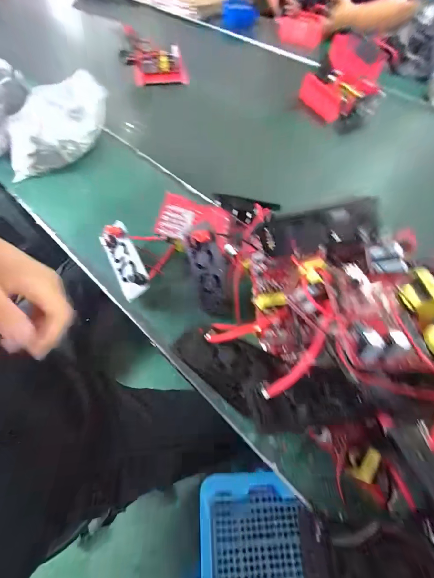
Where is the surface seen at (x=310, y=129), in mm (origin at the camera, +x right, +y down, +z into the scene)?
(255, -445, 685)

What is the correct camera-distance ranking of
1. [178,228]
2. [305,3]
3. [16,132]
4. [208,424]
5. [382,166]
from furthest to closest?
[305,3]
[382,166]
[16,132]
[208,424]
[178,228]

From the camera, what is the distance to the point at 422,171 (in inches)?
30.37

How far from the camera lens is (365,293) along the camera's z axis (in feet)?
0.875

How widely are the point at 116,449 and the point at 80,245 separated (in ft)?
1.393

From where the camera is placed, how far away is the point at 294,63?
91.3 cm

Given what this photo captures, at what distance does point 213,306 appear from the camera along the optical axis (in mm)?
403

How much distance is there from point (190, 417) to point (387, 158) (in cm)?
92.6

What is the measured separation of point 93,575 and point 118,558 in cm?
7.4

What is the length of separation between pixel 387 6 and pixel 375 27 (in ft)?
0.212

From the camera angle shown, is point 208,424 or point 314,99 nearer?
point 208,424

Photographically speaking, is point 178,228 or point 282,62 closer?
point 178,228

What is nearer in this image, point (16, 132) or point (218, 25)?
point (16, 132)

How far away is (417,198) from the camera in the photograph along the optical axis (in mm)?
797

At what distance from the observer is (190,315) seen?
40.6 centimetres

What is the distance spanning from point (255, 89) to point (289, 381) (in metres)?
1.397

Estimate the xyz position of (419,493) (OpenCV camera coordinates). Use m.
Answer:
(0.239, 0.240, 0.320)

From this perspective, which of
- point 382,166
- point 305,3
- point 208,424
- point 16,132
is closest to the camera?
point 208,424

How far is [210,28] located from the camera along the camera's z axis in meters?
1.017

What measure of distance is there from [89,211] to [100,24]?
1118mm

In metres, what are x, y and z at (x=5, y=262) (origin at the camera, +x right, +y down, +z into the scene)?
(-0.195, -0.025, 0.225)

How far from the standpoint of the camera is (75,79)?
519 millimetres

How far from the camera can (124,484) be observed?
439mm
